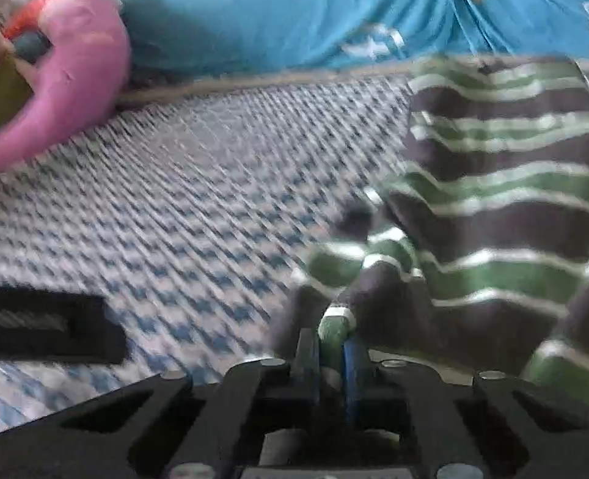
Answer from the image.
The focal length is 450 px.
What's the distance from my viewpoint to the spot at (266, 8) in inches? Number only.
Answer: 20.8
Can you tell how far the spot at (167, 253) is from the camera in inches? Number only.
Answer: 11.9
How far off is the spot at (567, 201) from whoever took this picture in inches? Number only.
Answer: 8.9
Report the depth value at the spot at (308, 210). (Unit: inches) Number only.
Answer: 12.1
I'd like the distance from the camera to the spot at (536, 441). (Unit: inches) Number only.
Answer: 2.3
What's the depth to the spot at (18, 31) in inches? Number only.
Answer: 23.2
From the camera, how far is the spot at (118, 179) in inches? Number only.
Answer: 16.7
Can you estimate how far the spot at (167, 253) is from the spot at (308, 210) in inches? Number only.
Answer: 4.0
